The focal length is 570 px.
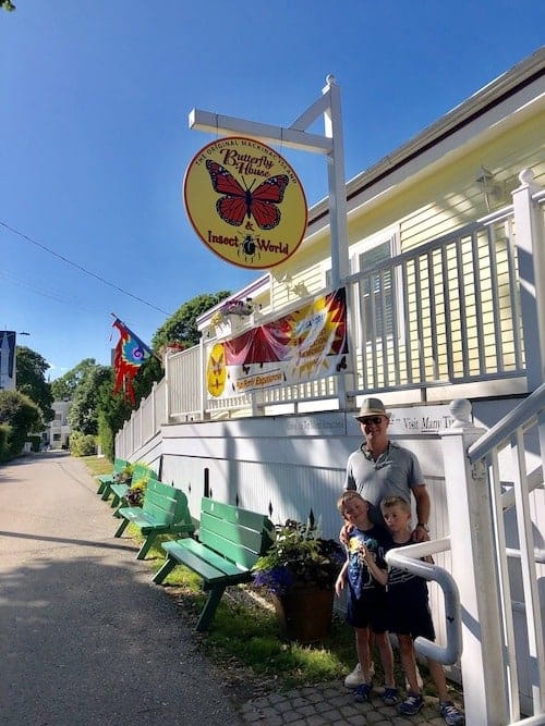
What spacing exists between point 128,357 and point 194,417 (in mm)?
5656

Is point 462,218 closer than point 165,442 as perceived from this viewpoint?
Yes

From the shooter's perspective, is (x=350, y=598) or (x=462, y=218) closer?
(x=350, y=598)

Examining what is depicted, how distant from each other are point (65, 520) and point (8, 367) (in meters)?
30.3

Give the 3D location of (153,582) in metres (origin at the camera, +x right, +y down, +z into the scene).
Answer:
(-1.28, 2.37, 6.16)

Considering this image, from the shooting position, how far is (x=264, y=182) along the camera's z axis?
19.6 feet

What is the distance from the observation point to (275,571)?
14.0ft

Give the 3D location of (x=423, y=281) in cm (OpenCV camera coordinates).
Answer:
(167, -90, 634)

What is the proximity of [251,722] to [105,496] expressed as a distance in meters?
10.8

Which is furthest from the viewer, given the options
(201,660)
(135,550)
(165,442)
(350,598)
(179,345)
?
(179,345)

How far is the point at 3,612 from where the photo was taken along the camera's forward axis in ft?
17.5

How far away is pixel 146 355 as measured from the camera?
49.0 feet

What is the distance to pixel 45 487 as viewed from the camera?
1648 cm

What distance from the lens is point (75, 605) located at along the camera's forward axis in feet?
18.0

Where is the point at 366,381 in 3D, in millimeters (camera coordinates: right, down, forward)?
(811, 159, 4930)

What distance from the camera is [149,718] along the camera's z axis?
337cm

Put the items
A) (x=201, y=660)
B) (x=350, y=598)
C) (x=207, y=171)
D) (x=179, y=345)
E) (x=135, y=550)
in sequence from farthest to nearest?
(x=179, y=345) → (x=135, y=550) → (x=207, y=171) → (x=201, y=660) → (x=350, y=598)

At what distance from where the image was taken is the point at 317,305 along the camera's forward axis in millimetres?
5543

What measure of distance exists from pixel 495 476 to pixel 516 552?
552 mm

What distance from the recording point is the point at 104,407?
88.4 feet

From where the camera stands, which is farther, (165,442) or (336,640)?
(165,442)

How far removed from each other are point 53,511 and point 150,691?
8636 mm

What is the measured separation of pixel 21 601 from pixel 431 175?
256 inches
